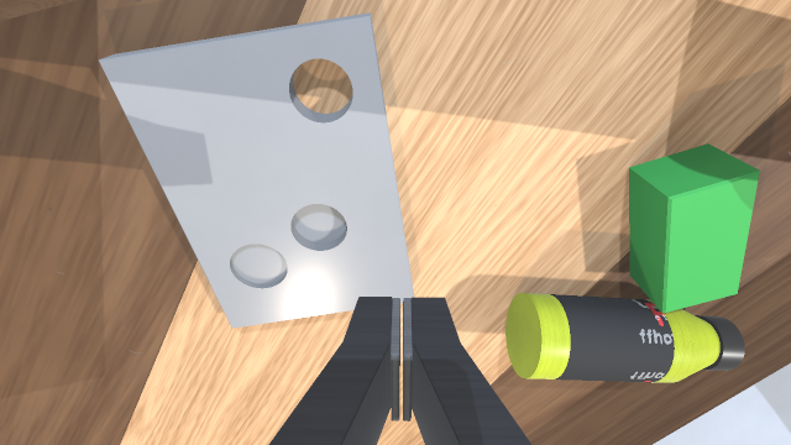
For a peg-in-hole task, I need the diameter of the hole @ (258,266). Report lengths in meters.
approximately 0.027 meters
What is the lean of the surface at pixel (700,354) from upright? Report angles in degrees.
approximately 55 degrees
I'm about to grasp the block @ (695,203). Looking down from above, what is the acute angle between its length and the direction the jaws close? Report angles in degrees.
approximately 73 degrees
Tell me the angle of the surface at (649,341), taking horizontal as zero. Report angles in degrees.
approximately 44 degrees
